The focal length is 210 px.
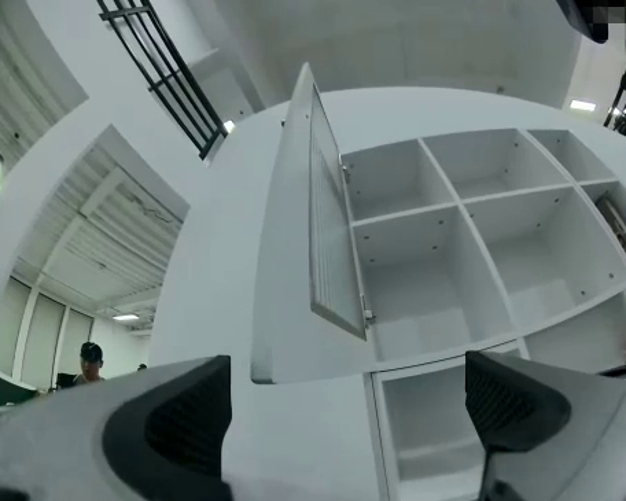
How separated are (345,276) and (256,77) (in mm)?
4060

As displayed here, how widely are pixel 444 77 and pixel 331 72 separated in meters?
2.556

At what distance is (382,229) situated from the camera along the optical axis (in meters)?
0.497

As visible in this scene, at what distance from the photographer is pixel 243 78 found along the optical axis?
277.0 centimetres

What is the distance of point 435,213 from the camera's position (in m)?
0.440

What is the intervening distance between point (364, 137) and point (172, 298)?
1393mm

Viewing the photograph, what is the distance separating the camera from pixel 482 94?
1.069m

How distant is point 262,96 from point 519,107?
11.789 feet

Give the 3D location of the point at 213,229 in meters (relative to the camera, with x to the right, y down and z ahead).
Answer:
(-0.575, -0.119, 1.176)

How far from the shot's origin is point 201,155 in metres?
1.858

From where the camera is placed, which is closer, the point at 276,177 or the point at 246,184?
the point at 276,177

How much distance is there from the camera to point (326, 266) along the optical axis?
0.688ft

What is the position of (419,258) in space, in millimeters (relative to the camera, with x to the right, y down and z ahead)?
(343, 26, 614)

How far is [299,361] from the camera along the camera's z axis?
11.3 centimetres

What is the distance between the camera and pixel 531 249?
18.53 inches

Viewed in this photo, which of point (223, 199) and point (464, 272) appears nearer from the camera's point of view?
point (464, 272)

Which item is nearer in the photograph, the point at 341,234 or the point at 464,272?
the point at 341,234

